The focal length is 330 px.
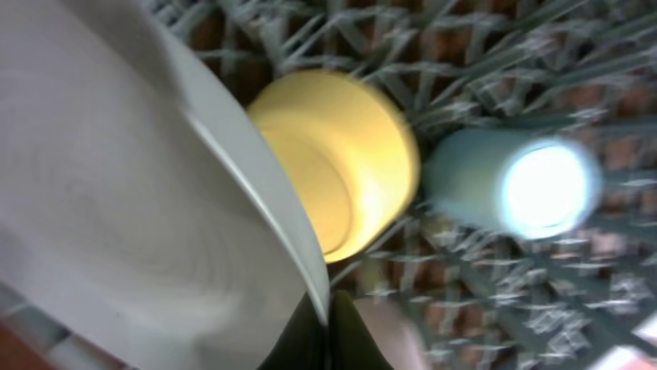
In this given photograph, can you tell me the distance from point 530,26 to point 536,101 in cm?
5.8

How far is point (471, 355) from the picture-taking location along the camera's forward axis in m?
0.296

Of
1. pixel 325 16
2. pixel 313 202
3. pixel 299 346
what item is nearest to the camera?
pixel 299 346

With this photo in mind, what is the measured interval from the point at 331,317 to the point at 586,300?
319 millimetres

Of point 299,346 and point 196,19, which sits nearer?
point 299,346

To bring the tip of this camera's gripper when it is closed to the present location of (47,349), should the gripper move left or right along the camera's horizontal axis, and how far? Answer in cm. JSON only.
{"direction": "left", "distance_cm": 16.4}

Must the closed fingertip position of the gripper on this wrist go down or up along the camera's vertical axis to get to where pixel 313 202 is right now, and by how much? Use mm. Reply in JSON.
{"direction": "up", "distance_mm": 24}

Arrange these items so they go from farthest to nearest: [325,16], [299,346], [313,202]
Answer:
[325,16], [313,202], [299,346]

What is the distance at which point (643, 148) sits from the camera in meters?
0.281

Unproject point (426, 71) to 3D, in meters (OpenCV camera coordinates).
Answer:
(0.081, -0.090, 0.265)

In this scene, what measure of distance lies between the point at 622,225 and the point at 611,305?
0.099 meters

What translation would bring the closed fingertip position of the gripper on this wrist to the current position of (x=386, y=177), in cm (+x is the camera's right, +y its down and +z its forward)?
(3.2, -3.8, 8.0)

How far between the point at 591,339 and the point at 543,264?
0.279 ft

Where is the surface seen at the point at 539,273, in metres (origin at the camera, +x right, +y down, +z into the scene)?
(0.186, 0.078, 0.287)

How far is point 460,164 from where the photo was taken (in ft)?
0.709

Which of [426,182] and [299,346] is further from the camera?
[426,182]

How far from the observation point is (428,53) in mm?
265

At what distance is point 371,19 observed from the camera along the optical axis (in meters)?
0.257

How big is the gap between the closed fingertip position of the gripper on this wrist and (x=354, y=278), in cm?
19.6

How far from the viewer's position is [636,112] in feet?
0.907

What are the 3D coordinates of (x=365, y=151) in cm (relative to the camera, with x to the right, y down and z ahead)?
(2.0, -1.6, 16.5)

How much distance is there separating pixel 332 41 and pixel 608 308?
13.12 inches

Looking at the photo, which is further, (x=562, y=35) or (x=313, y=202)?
(x=562, y=35)

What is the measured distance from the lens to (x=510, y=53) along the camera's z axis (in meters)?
0.250

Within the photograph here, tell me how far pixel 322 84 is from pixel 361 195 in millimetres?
63

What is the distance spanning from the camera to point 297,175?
17.7 cm

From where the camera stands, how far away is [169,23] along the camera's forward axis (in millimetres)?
255
